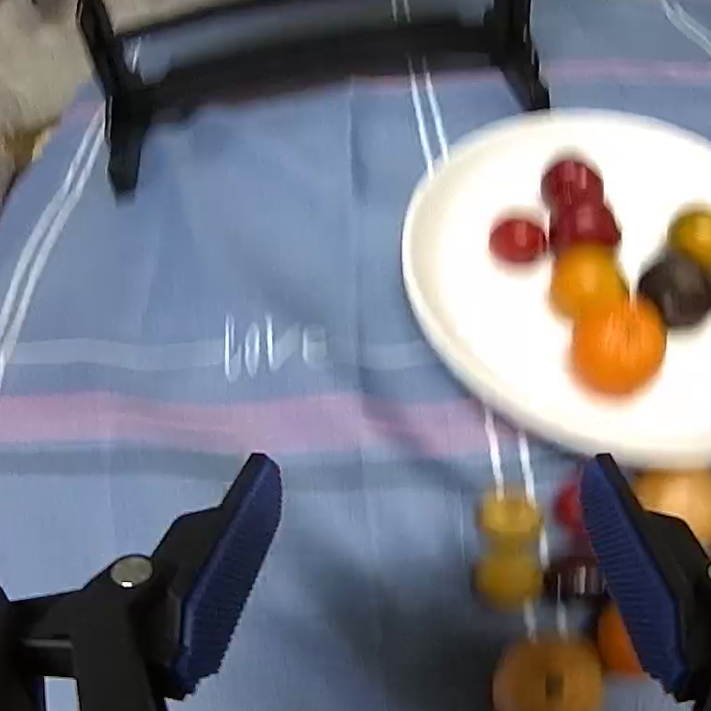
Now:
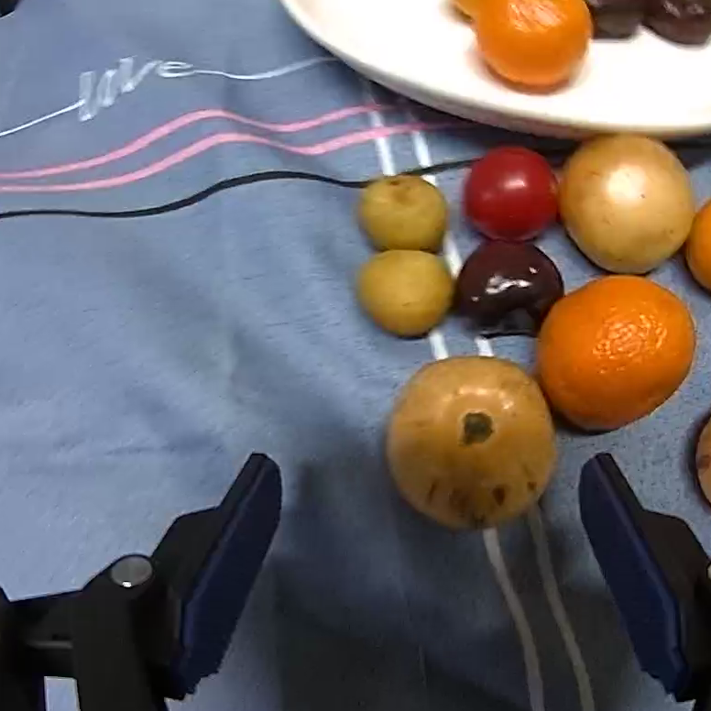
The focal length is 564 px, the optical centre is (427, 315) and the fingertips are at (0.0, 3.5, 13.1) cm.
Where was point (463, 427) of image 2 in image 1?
[545, 685]
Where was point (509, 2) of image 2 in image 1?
[602, 337]
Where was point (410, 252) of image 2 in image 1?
[513, 555]
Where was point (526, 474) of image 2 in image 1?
out of view
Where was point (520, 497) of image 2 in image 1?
out of view
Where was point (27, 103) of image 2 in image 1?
[166, 330]
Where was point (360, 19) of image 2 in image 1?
[475, 313]
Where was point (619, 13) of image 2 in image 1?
[690, 310]
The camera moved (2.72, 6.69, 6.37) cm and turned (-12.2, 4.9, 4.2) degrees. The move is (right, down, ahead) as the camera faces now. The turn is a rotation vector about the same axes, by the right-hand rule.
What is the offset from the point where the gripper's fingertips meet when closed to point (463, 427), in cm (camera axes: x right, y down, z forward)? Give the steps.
In image 1: (545, 685)
Lens distortion: too large to triangulate
Depth by eye ≈ 13.4 cm
Right of the camera = (x - centre x) · depth / focal length = (463 - 427) · 13.4 / 564 = 0.9 cm
Down from the camera = (y - centre y) · depth / focal length = (427 - 315) · 13.4 / 564 = 2.7 cm
From the fingertips = (right, down, depth) - fingertips = (0.9, 2.7, 13.4) - (0.0, 3.5, 13.1) = (0.9, -0.8, 0.3) cm
Would closing now pinch that exact spot? maybe
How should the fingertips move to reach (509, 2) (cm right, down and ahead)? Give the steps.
In image 1: (602, 337)
Lens distortion: too large to triangulate
Depth by eye ≈ 18.3 cm
Right of the camera ≈ 3.0 cm
Down from the camera ≈ -11.5 cm
From the fingertips = (right, down, depth) - fingertips = (3.0, -11.5, 18.3) - (0.0, 3.5, 13.1) = (3.0, -15.0, 5.2) cm
Would closing now pinch that exact spot? no
